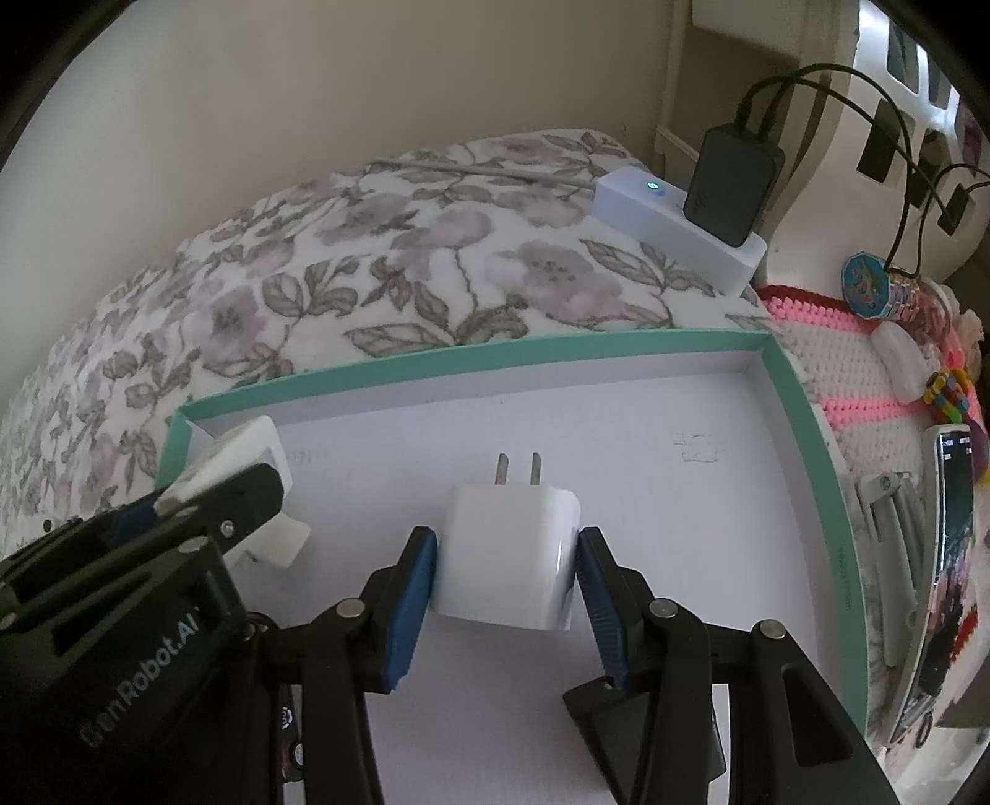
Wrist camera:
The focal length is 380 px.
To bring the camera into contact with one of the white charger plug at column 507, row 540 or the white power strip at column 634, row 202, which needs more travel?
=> the white power strip
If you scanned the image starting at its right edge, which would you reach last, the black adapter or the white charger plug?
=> the white charger plug
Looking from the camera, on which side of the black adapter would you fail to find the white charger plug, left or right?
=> right
